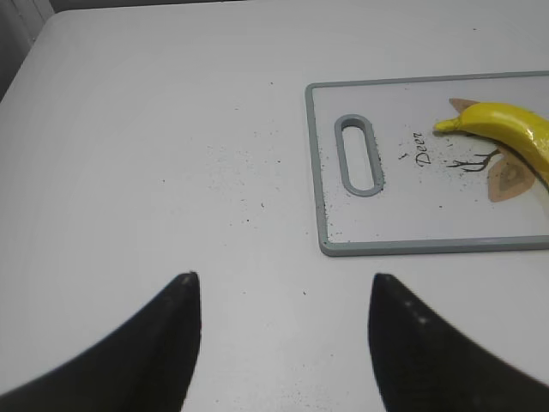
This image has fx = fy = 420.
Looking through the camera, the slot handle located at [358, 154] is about 43 centimetres away.
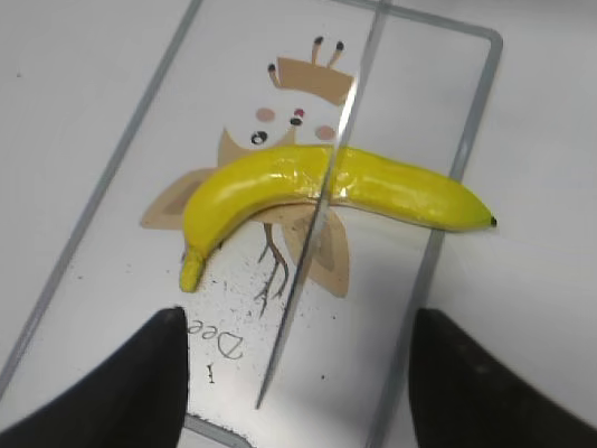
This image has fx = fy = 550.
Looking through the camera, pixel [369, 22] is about 38 centimetres away.
